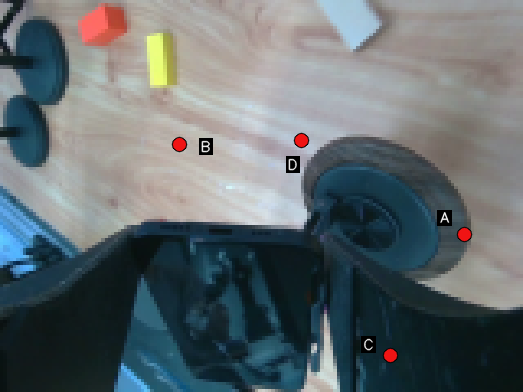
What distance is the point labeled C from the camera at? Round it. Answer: 7 centimeters.
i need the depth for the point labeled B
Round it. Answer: 37 centimeters.
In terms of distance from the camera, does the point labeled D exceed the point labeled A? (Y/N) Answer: Y.
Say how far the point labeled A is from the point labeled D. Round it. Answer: 16 centimeters.
